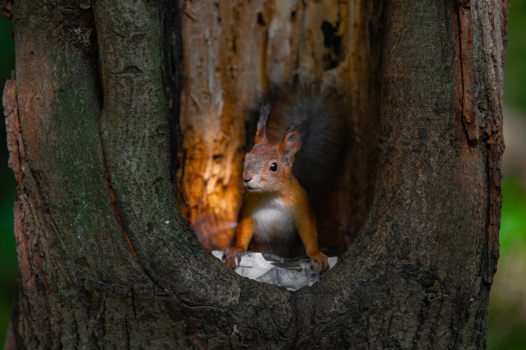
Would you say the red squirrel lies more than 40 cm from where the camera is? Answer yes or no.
yes
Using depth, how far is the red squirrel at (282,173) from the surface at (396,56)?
around 20.3 cm
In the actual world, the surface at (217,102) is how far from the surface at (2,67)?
around 30.9 cm
